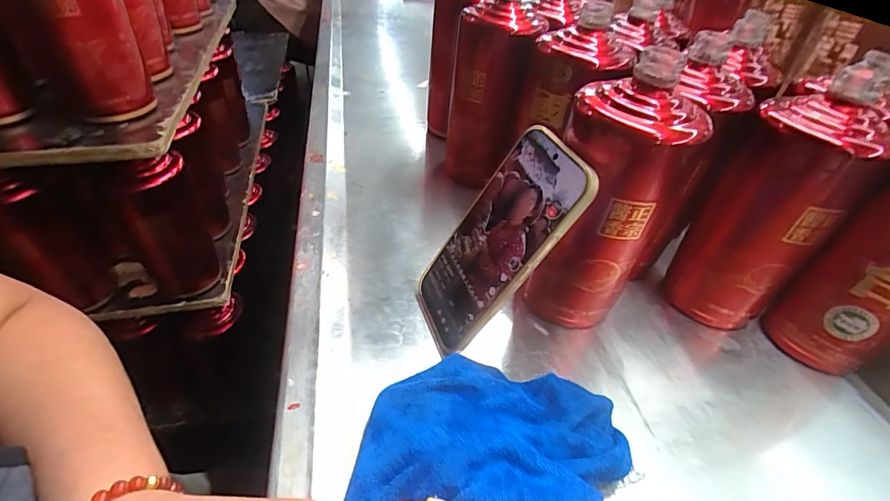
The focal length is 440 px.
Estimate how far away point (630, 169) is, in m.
0.27
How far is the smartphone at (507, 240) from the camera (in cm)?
30.5
